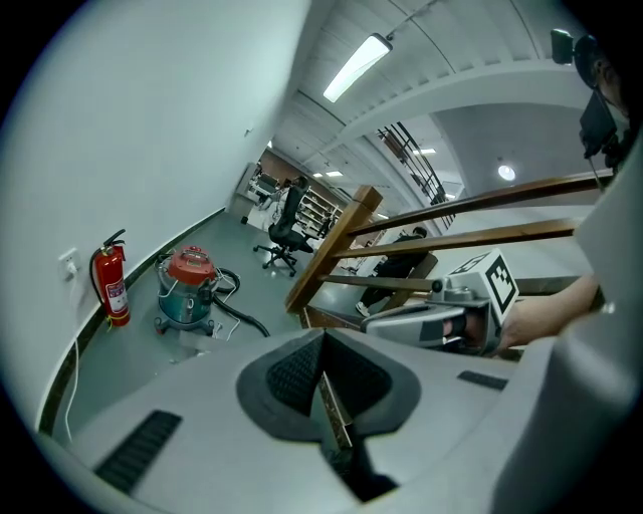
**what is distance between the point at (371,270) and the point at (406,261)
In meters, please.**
2.168 m

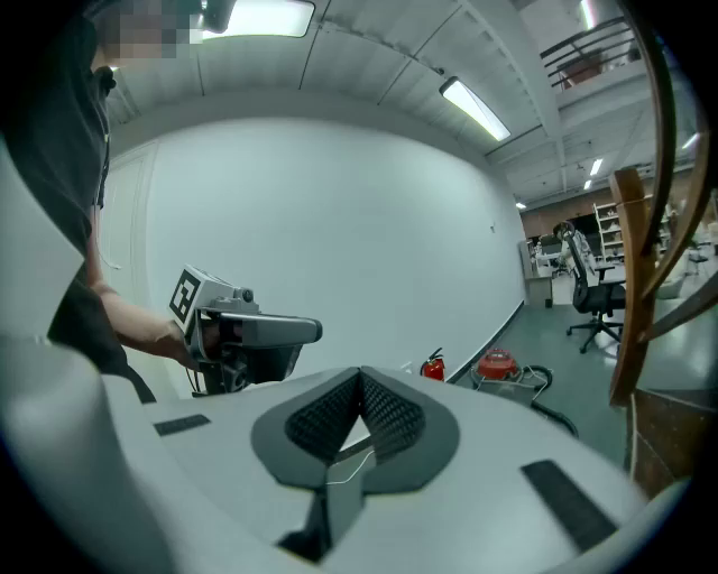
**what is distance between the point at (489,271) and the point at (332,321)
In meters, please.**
1.753 m

